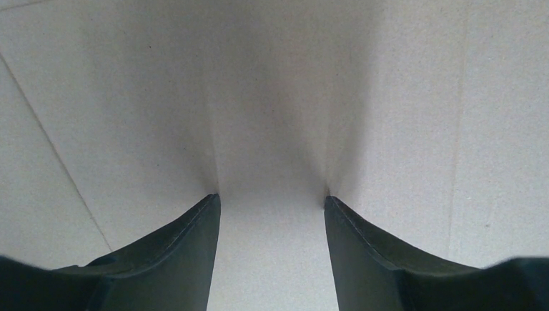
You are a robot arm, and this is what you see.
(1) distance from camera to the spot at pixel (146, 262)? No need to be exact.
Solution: That's 3 in.
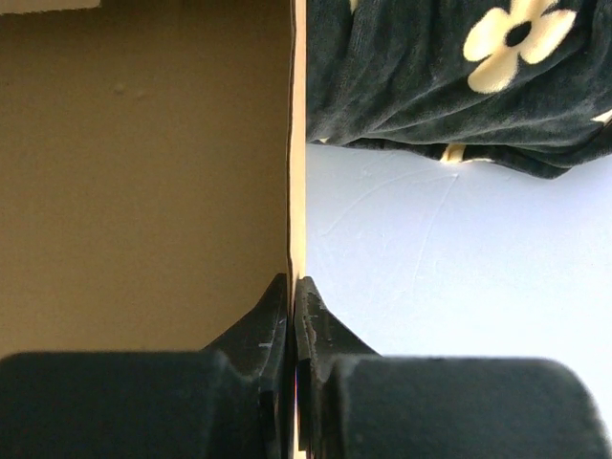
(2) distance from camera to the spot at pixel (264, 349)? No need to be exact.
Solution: That's 3 in.
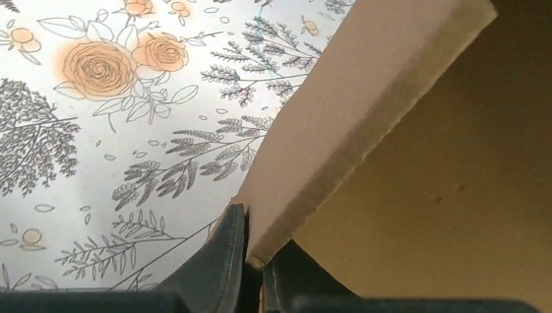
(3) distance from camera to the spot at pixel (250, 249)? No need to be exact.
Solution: That's 4 in.
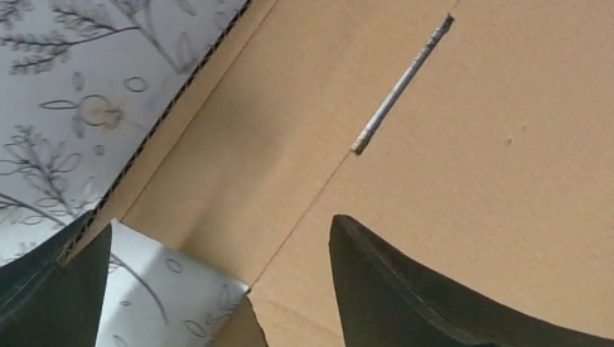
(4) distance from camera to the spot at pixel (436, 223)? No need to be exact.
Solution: That's 9 in.
